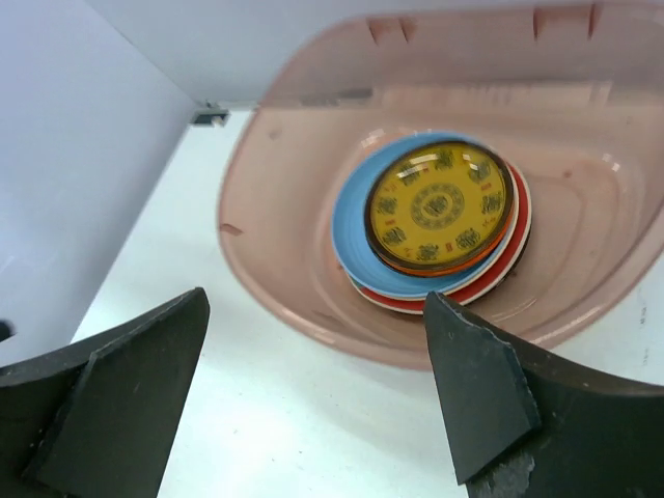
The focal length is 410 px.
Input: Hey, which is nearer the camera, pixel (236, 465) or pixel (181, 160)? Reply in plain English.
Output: In the comparison between pixel (236, 465) and pixel (181, 160), the closer to the camera is pixel (236, 465).
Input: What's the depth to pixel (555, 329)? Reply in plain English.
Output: Relative to the camera, pixel (555, 329) sits at a depth of 0.236 meters.
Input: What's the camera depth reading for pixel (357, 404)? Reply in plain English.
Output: Pixel (357, 404) appears at a camera distance of 0.440 meters.
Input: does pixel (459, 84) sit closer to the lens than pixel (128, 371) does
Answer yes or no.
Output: No.
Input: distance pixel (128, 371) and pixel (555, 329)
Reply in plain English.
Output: A straight line from pixel (128, 371) to pixel (555, 329) would be 0.229 meters long.
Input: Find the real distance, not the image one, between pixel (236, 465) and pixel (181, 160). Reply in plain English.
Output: The Euclidean distance from pixel (236, 465) to pixel (181, 160) measures 0.592 meters.
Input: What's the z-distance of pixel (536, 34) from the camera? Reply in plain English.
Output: Looking through the camera, pixel (536, 34) is about 0.359 meters away.
